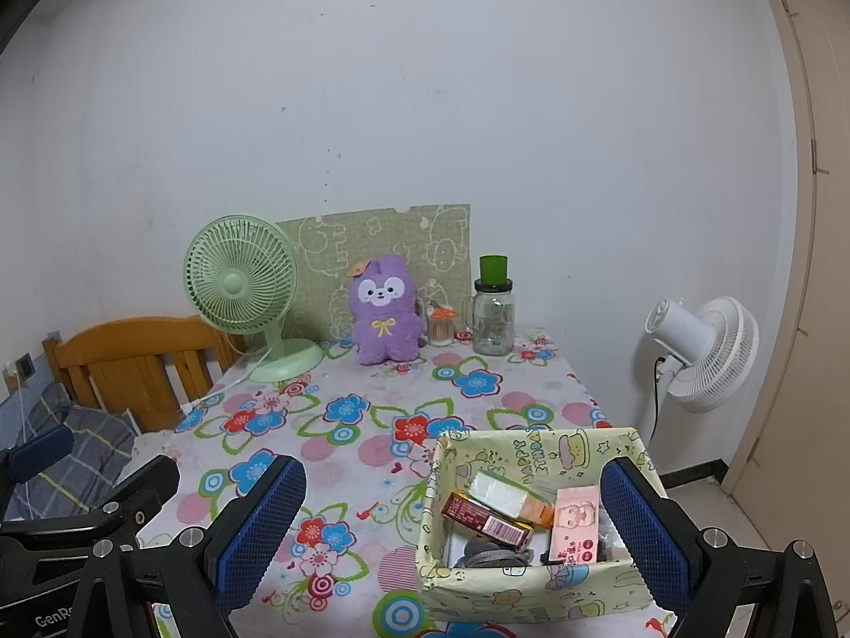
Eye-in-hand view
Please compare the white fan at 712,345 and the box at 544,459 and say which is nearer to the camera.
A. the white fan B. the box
B
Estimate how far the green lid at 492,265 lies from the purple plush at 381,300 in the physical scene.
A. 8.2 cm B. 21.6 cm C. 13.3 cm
B
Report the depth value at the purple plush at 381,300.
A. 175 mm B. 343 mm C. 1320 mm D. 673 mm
D
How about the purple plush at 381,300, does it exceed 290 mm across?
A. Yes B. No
B
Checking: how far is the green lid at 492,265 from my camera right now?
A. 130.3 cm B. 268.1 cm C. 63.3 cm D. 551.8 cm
C
